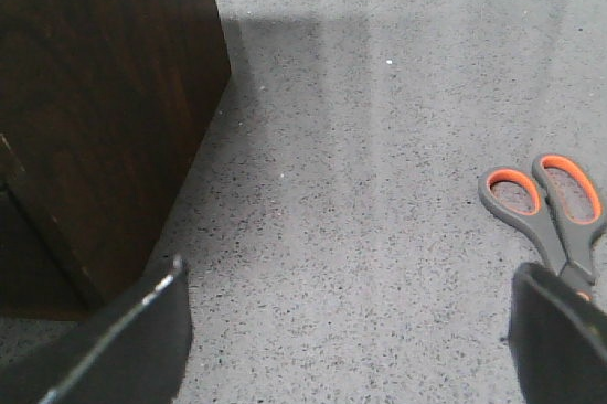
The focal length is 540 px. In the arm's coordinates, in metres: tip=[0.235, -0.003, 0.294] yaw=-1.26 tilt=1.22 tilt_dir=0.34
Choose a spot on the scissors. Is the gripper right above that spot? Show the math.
Scissors: at (563, 238)
Where the gripper would land: below the picture
Error right in the picture: about 0.113 m
Error up in the picture: about 0.146 m
Picture right, in the arm's axes = (cos(yaw), sin(yaw)) = (cos(-1.26), sin(-1.26)) = (0.306, -0.952)
Picture up, in the arm's axes = (-sin(yaw), cos(yaw)) = (0.952, 0.306)
Move = error right * picture right + error up * picture up = 0.113 * (0.306, -0.952) + 0.146 * (0.952, 0.306) = (0.174, -0.063) m
Target = tip + move = (0.235, -0.003) + (0.174, -0.063) = (0.409, -0.066) m
Length of the move = sqrt(0.174^2 + (-0.063)^2) = 0.185 m
Lined up (within 0.02 m)? 0.185 >= 0.02, so no
